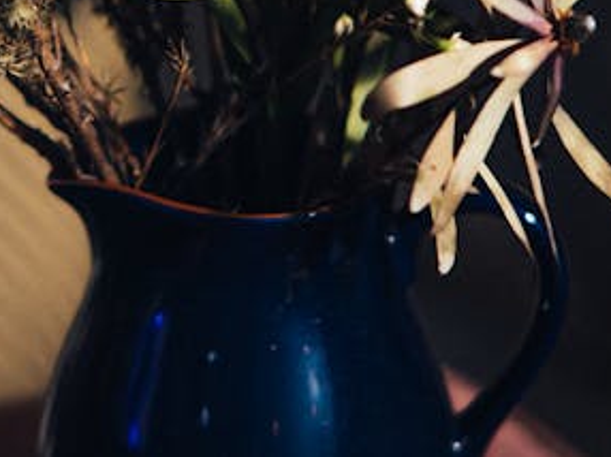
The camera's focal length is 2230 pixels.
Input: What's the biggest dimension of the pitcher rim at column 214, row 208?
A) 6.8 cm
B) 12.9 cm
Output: B) 12.9 cm
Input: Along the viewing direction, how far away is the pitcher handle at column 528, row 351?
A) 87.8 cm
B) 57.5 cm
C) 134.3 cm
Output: A) 87.8 cm
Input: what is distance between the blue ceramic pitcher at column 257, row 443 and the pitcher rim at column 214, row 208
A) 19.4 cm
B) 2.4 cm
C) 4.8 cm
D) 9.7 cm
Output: D) 9.7 cm
